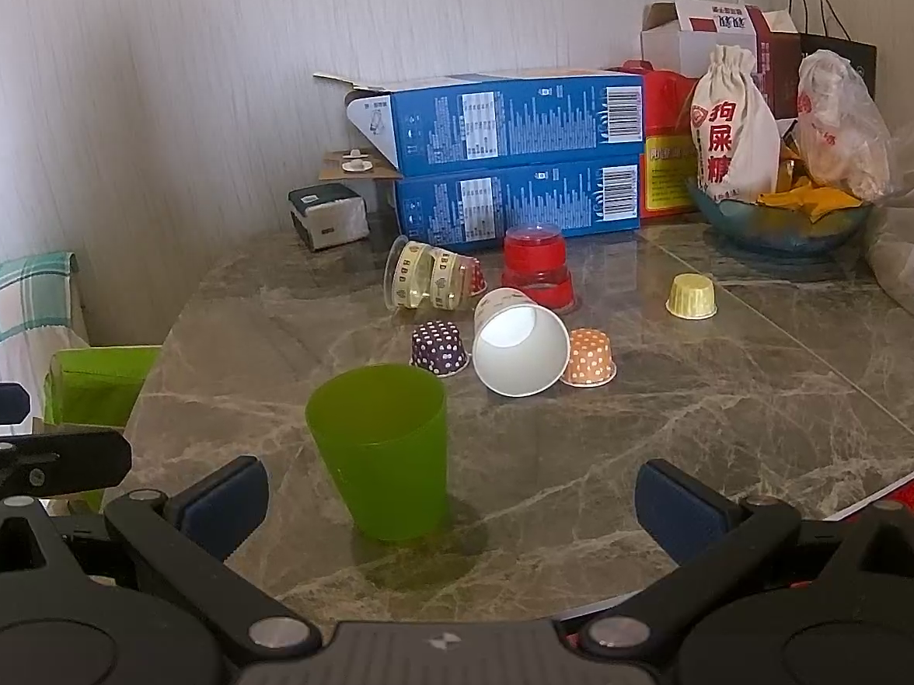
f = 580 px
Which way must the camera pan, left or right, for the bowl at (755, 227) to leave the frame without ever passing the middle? left
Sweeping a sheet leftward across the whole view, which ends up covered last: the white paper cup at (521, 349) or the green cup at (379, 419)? the green cup
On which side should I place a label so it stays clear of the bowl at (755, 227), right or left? left
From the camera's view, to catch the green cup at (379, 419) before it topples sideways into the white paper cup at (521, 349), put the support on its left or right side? right
